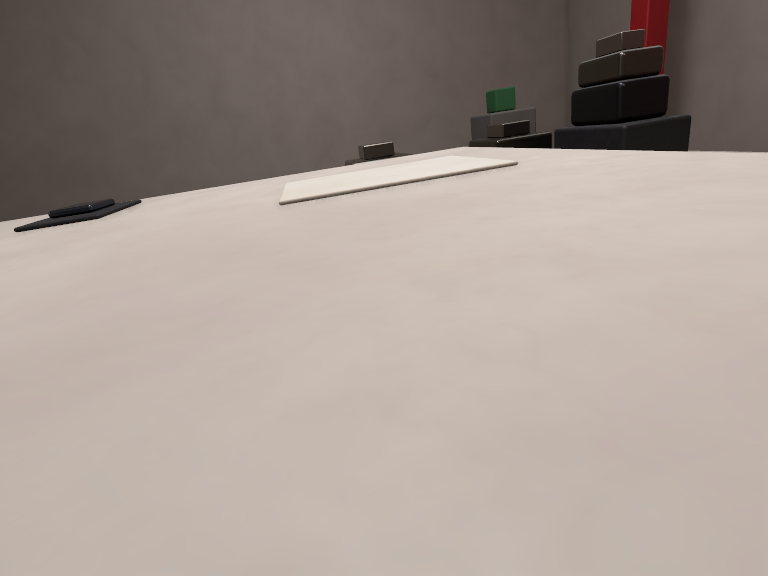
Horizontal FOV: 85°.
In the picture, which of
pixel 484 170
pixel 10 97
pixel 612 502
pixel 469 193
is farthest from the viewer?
pixel 10 97

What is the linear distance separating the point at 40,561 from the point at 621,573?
0.146m

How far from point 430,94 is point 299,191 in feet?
13.833

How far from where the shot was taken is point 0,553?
118 millimetres

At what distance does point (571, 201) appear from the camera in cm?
42.8

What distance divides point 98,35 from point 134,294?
4821mm

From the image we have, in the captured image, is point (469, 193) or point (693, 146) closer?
point (469, 193)

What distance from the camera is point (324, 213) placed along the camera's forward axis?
579mm

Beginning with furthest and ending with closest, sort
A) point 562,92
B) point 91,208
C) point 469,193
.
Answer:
point 562,92 → point 91,208 → point 469,193

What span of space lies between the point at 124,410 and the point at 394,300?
14.4cm

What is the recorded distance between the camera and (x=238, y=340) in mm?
228

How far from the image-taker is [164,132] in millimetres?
4171

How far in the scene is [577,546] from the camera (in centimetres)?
9.6

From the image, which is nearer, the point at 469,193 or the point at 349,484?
the point at 349,484

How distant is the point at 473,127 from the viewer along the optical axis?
3752 mm

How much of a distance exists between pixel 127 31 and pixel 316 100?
177.8 cm

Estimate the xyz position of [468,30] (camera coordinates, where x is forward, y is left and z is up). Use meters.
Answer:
(4.387, -0.884, 2.692)

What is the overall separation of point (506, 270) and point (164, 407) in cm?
20.4

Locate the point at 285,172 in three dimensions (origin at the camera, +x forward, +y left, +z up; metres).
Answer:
(4.501, 1.057, 1.239)

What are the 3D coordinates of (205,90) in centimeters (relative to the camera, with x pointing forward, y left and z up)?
(412.0, 175.3, 194.0)

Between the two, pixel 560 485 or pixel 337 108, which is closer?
pixel 560 485

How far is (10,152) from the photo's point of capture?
3987 millimetres

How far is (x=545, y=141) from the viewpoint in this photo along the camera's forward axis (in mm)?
2480
